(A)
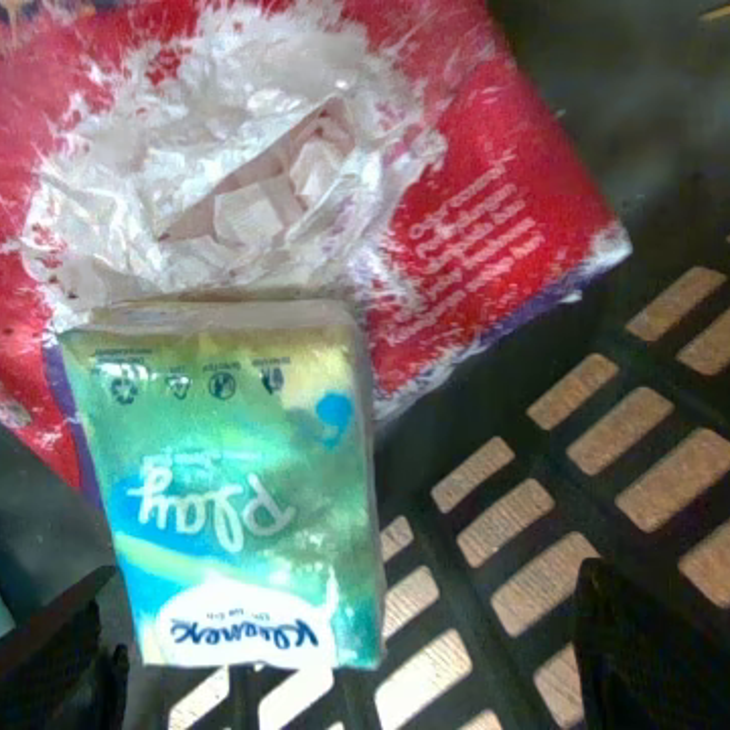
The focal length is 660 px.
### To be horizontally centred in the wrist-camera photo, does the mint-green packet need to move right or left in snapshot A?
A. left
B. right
B

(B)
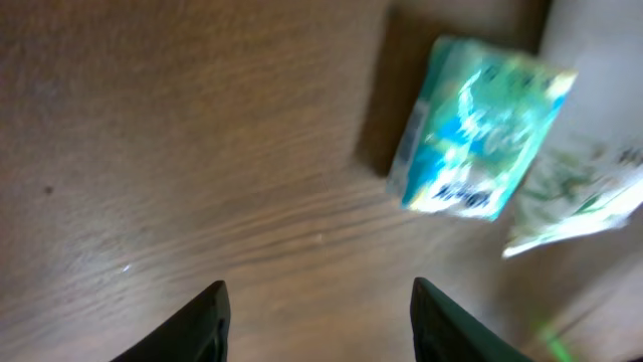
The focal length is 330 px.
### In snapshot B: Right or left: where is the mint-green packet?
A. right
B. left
A

